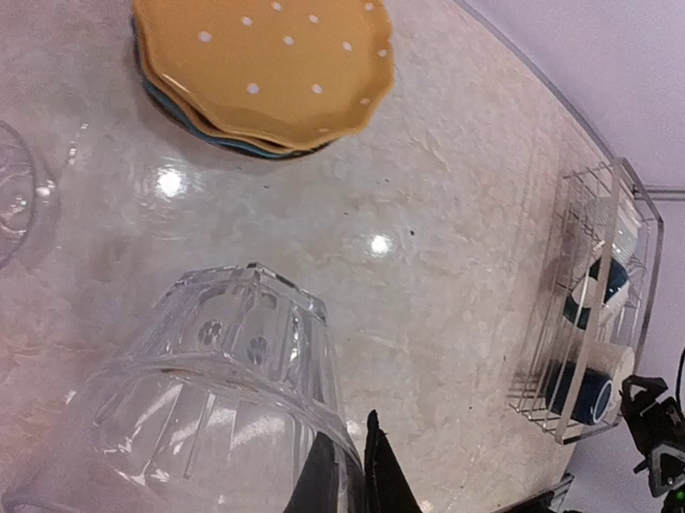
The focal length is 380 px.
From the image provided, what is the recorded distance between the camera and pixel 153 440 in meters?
0.262

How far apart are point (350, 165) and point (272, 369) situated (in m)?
0.191

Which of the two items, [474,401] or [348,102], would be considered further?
[474,401]

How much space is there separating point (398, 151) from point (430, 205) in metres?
0.067

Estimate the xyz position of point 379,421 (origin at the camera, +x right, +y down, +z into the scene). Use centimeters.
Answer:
(3.7, 17.3, 37.2)

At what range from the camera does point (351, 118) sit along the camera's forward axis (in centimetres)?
24.9

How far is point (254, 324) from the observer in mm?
299

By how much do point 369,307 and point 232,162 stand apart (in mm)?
180

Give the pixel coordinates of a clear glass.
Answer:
[213,385]

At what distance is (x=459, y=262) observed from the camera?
1.341 ft

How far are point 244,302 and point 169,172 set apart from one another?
0.117 m

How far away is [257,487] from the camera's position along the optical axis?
0.290m

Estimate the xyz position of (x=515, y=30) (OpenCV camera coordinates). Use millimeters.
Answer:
(243, -322, 432)

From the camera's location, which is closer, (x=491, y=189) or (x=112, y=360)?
(x=112, y=360)

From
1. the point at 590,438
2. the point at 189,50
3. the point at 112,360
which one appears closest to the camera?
the point at 189,50

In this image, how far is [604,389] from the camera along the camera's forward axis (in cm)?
44.3

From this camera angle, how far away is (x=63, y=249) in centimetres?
22.2

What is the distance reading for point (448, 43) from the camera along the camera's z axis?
1.240 feet
